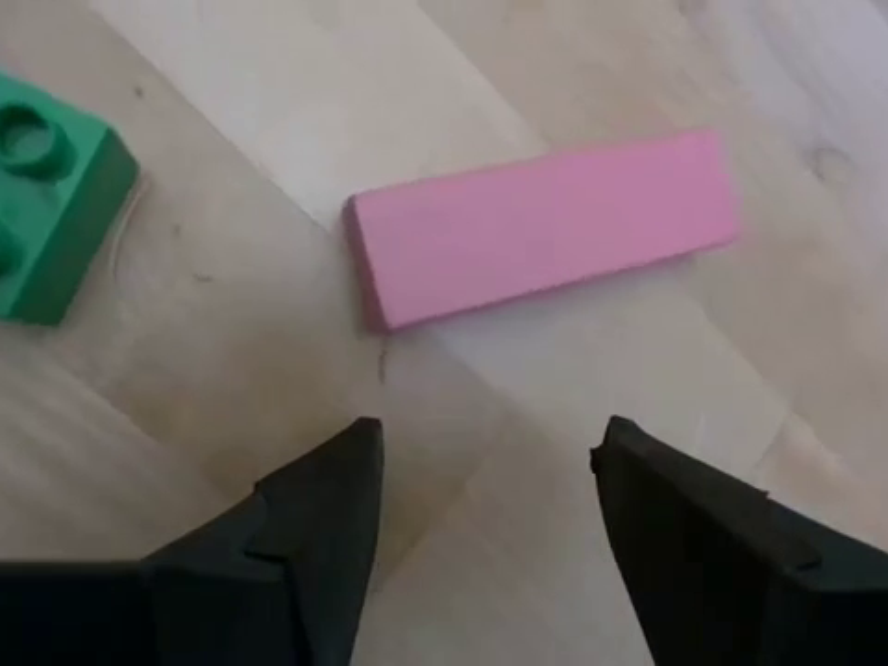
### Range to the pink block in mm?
approx. 109 millimeters

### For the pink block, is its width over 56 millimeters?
no

